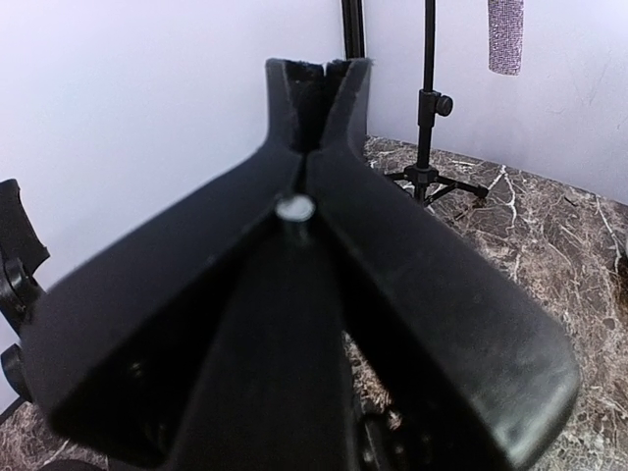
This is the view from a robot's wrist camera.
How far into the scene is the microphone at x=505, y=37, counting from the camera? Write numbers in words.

Twenty-six centimetres

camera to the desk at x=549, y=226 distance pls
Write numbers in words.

Thirty-six centimetres

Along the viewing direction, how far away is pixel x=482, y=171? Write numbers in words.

Forty-eight centimetres

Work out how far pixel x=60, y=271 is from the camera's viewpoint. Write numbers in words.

Twenty-eight centimetres

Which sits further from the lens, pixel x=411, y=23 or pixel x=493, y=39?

Pixel x=411, y=23

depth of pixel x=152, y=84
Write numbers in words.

Thirty-one centimetres

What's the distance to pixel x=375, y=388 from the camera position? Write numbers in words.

Twenty-four centimetres

